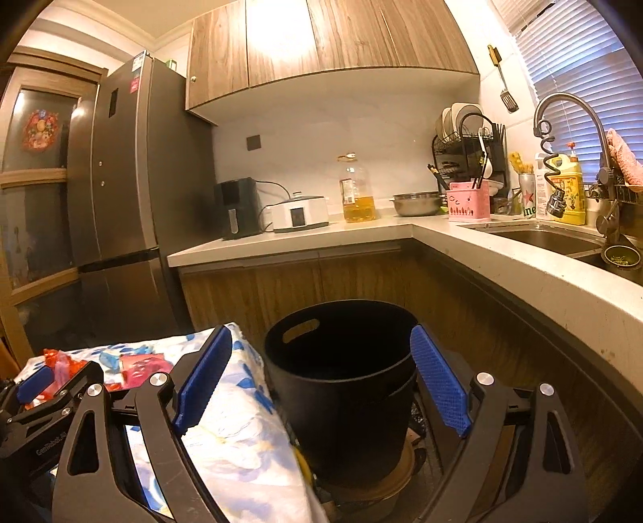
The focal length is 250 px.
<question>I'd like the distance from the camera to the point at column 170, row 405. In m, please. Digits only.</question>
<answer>0.06</answer>
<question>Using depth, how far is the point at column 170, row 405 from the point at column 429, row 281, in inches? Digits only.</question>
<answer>31</answer>
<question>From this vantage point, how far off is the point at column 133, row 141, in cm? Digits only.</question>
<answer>70</answer>
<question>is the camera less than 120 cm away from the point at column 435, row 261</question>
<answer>yes</answer>
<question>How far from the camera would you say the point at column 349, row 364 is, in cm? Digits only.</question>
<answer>45</answer>
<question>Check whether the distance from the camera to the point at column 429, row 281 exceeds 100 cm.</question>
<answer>no</answer>
